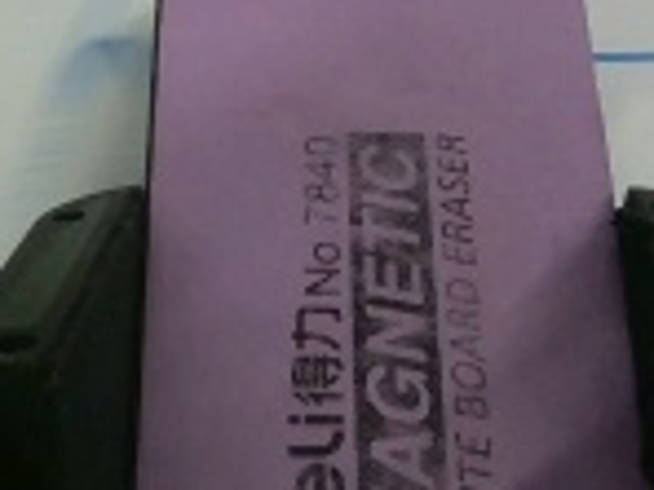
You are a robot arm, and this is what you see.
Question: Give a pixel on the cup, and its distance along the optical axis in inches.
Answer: Cup not visible

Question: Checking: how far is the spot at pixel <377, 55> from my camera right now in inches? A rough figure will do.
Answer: 4 inches

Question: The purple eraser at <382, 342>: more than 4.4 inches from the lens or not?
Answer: No

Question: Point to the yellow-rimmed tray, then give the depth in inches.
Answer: Not in frame

